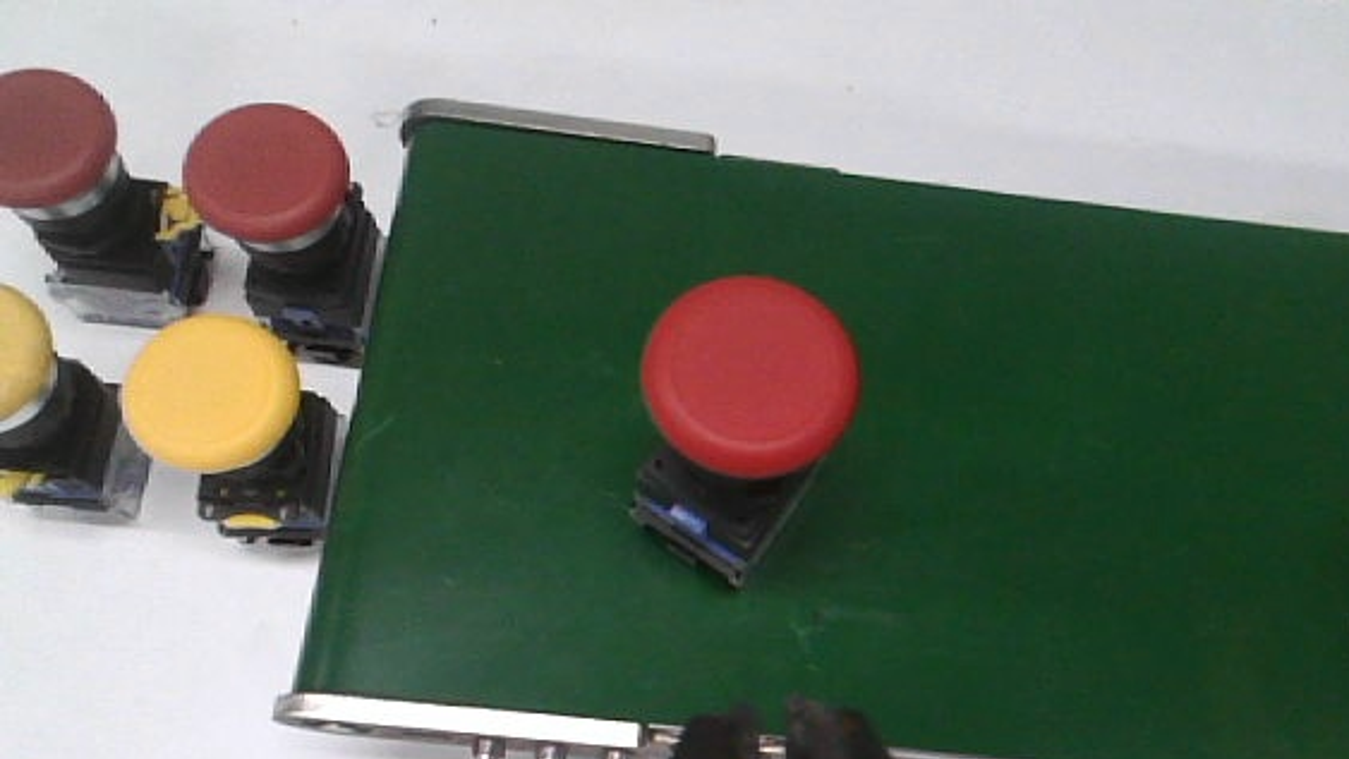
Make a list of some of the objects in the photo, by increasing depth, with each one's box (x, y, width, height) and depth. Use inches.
- red push button: [642, 275, 218, 204], 8.3 in
- yellow push button: [122, 316, 178, 158], 10.4 in
- yellow push button: [0, 285, 55, 136], 10.4 in
- red push button: [0, 69, 117, 139], 11.1 in
- red push button: [184, 103, 166, 141], 11.1 in

